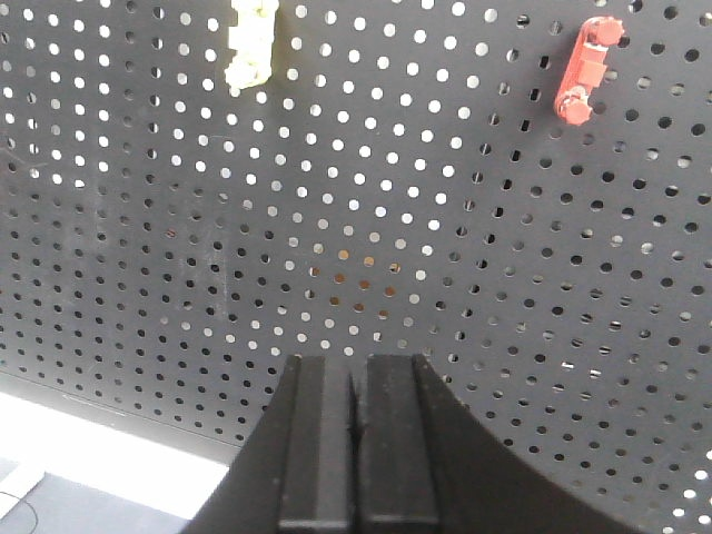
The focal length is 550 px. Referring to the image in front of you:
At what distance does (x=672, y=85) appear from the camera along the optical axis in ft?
0.892

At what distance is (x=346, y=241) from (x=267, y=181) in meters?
0.060

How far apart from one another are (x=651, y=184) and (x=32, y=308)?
0.409 m

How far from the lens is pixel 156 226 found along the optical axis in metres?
0.358

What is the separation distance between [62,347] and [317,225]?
222 millimetres

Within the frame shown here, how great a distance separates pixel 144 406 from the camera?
16.17 inches

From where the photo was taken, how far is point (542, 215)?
1.005 ft

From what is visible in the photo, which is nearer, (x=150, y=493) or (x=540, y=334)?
(x=540, y=334)

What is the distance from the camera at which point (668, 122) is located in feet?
0.921

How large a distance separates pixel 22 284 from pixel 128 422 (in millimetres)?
126

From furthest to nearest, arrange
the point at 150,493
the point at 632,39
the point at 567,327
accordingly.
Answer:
the point at 150,493, the point at 567,327, the point at 632,39

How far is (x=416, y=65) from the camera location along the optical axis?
0.293 m

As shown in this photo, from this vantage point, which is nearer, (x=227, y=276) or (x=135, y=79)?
(x=135, y=79)

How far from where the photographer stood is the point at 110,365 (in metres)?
0.403

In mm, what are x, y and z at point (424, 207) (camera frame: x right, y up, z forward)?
(40, 24, 318)

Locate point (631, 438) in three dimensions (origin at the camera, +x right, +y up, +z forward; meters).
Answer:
(0.170, -0.117, 0.342)

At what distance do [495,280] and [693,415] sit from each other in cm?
14.3

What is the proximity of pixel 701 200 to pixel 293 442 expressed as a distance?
0.944 feet

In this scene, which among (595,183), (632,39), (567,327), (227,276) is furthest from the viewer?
(227,276)

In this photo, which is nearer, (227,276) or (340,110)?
(340,110)

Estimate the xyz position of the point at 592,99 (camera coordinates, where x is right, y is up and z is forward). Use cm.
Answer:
(12.0, 7.6, 28.0)

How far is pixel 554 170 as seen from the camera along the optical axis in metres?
0.296

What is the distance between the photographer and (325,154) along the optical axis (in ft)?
1.048
